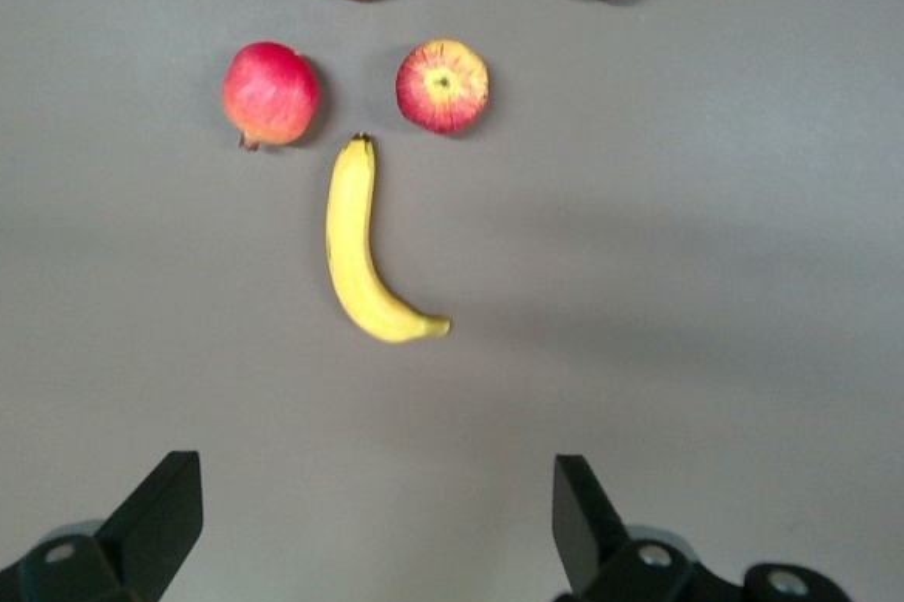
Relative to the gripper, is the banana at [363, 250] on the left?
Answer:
Yes.
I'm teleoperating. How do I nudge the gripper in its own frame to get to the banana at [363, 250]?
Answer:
34 mm left; 39 mm up; 355 mm forward.
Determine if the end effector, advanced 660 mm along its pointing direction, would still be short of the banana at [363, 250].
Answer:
No.
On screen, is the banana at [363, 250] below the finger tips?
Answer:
No.
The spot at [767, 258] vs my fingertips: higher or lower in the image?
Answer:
Higher.
